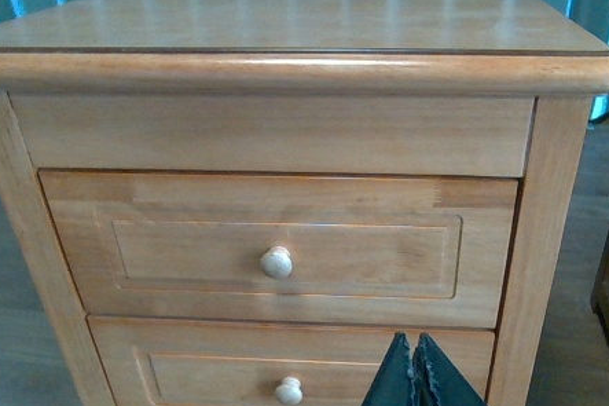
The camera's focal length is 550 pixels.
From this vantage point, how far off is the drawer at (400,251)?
It's 43.3 centimetres away.
